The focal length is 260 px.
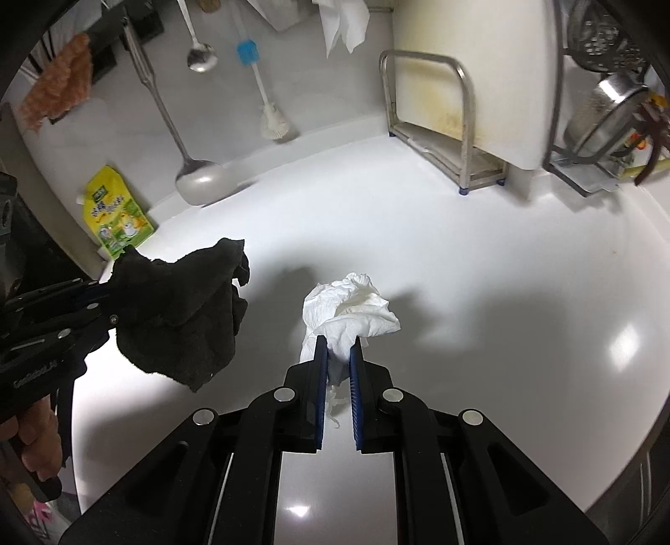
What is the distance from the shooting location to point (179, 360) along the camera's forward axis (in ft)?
0.384

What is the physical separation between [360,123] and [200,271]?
39.6cm

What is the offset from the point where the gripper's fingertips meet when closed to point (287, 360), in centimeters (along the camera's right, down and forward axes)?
(-4.2, 2.6, 7.7)

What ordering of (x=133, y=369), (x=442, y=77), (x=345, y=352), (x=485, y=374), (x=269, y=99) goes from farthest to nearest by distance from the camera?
(x=269, y=99), (x=133, y=369), (x=442, y=77), (x=485, y=374), (x=345, y=352)

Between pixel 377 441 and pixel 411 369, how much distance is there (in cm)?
12.5

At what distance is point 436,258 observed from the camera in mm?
234

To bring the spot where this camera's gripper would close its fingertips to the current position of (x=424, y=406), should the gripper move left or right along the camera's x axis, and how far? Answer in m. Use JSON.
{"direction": "right", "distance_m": 0.027}

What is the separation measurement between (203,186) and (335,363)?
0.355 meters

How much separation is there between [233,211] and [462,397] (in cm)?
37.5

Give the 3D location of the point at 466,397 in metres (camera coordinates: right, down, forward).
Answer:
(0.095, 0.082, 0.158)

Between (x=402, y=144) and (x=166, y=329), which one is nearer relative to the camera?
(x=166, y=329)

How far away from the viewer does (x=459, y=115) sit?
0.710 feet

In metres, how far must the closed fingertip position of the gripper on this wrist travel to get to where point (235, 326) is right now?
0.083

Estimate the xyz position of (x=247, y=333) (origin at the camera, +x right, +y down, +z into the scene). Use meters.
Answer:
(-0.084, 0.045, 0.230)

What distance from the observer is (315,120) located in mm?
368

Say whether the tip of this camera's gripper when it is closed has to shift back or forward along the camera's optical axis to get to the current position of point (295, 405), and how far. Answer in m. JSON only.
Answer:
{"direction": "back", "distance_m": 0.056}

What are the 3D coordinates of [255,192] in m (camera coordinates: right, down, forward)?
(-0.129, -0.149, 0.378)

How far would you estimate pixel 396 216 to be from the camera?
278 mm

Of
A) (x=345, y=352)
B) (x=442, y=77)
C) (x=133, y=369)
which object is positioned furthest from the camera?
(x=133, y=369)

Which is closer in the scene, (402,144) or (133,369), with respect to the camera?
(133,369)

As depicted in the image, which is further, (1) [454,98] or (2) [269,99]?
(2) [269,99]

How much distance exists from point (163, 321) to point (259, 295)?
138 mm

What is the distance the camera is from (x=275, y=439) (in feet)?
0.198

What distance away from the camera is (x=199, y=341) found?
0.431 feet

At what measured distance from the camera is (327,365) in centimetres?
10.8

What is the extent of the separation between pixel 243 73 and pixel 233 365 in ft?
1.312

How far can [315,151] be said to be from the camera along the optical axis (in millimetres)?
408
